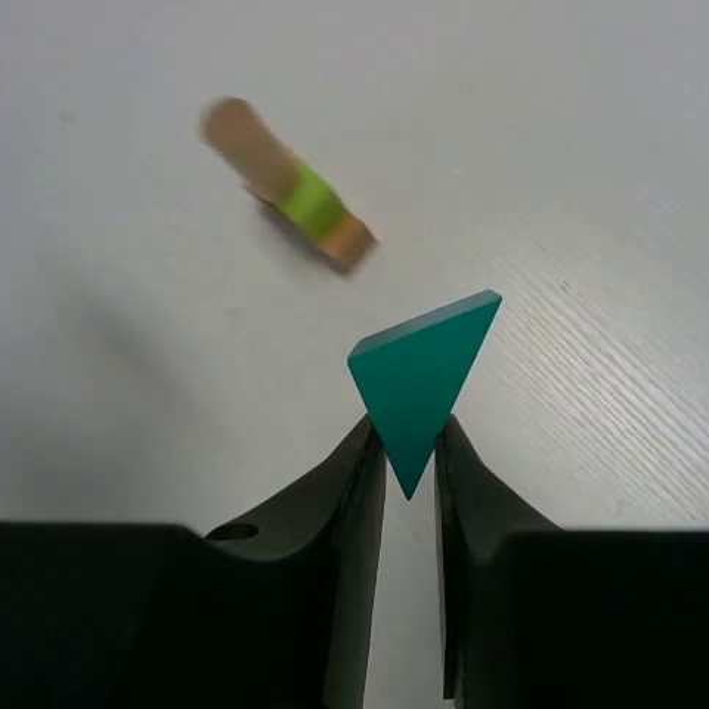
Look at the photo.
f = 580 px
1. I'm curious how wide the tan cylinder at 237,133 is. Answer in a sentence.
The real width of the tan cylinder at 237,133 is roughly 0.022 m.
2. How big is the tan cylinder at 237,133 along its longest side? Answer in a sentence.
End to end, the tan cylinder at 237,133 spans about 0.051 m.
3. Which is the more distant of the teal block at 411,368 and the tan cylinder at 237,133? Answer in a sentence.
Of the teal block at 411,368 and the tan cylinder at 237,133, the more distant from the viewpoint is the tan cylinder.
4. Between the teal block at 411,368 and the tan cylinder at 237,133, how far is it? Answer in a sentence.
The direct distance between the tan cylinder at 237,133 and the teal block at 411,368 works out to 0.170 m.
